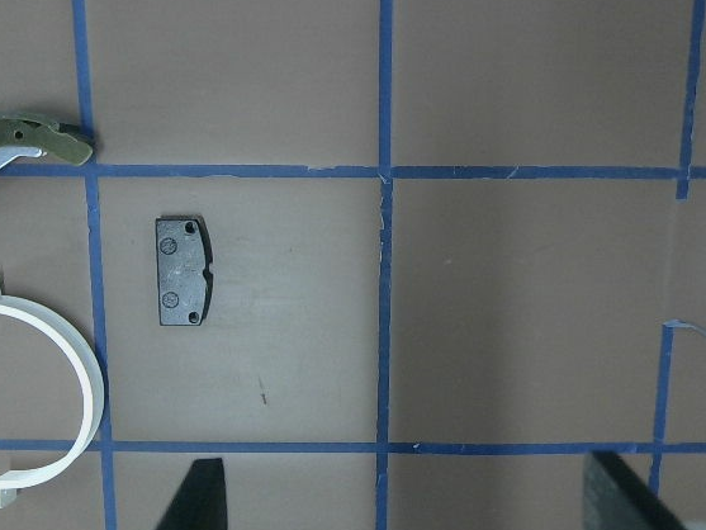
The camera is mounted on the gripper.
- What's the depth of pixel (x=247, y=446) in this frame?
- About 0.517m.
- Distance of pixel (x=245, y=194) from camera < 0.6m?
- Yes.
